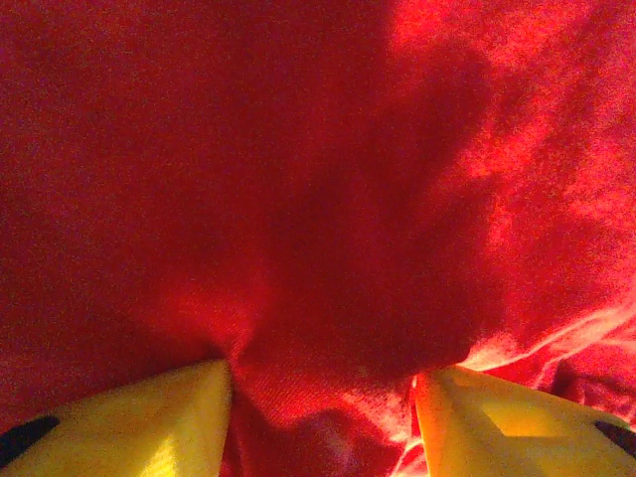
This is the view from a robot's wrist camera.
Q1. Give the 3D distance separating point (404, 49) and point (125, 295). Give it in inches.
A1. roughly 2.9 inches

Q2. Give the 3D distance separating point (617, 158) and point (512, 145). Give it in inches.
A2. roughly 1.1 inches

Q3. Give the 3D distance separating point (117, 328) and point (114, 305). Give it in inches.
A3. roughly 0.2 inches

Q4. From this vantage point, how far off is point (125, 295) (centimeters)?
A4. roughly 7.7 centimeters

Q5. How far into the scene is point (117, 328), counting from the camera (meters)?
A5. roughly 0.078 meters

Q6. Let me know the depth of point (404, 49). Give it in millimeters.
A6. roughly 74 millimeters

